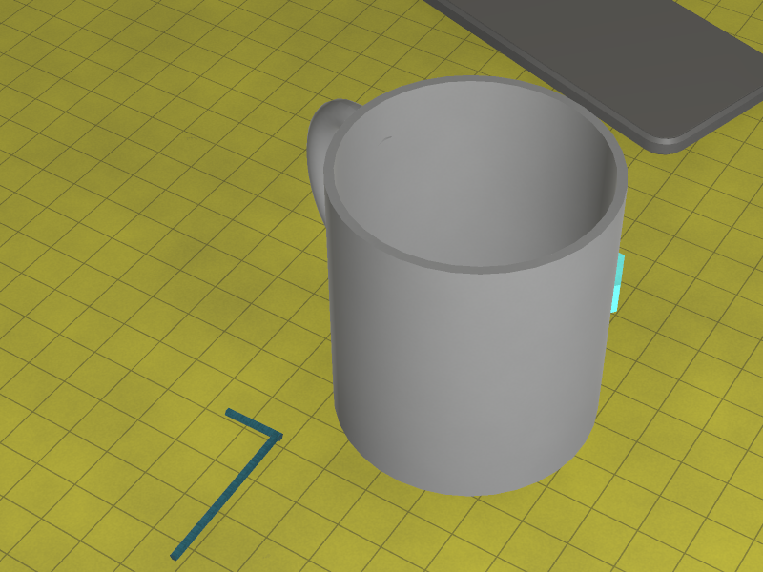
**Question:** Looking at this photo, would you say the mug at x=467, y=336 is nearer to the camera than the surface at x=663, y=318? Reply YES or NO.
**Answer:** YES

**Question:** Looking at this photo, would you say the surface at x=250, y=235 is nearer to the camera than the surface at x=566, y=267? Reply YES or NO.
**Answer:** NO

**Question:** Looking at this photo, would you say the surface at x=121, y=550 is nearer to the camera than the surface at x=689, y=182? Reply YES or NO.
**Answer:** YES

